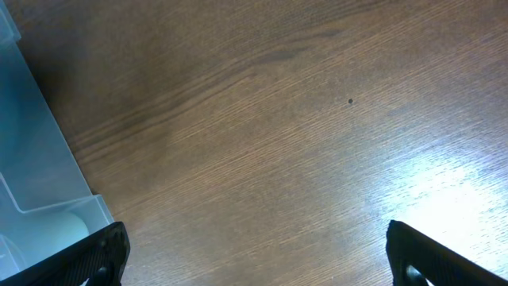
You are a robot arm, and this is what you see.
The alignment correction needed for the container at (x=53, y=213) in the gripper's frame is 202 millimeters left and 102 millimeters down.
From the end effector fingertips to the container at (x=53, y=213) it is 262 millimeters.
